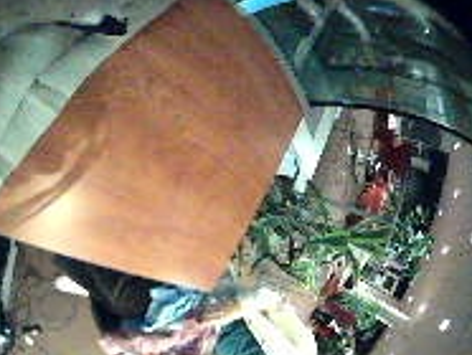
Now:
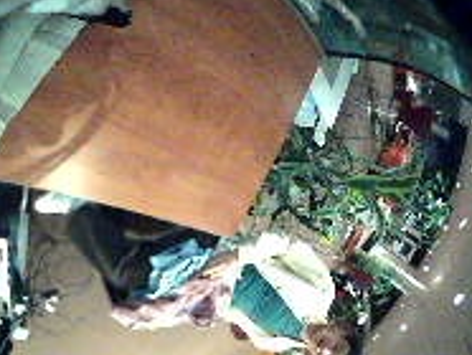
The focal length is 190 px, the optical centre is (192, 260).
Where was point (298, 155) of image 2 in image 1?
[277, 208]
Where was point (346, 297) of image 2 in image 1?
[331, 335]
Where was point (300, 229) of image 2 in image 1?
[280, 276]
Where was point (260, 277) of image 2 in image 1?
[244, 327]
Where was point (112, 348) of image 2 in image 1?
out of view
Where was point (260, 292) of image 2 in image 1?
[241, 343]
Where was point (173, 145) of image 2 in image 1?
[156, 210]
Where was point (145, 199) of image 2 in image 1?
[127, 260]
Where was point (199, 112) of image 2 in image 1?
[181, 179]
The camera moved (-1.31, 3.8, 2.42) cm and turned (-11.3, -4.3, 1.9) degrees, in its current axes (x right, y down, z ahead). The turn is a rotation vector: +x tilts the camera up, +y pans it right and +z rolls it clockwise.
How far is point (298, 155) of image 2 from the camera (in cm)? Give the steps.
Match in image 1: (277, 208)
Lens distortion: too large to triangulate
Depth ≈ 60.9 cm
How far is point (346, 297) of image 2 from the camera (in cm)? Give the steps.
Match in image 1: (331, 335)
Lens distortion: too large to triangulate
Depth ≈ 455.0 cm
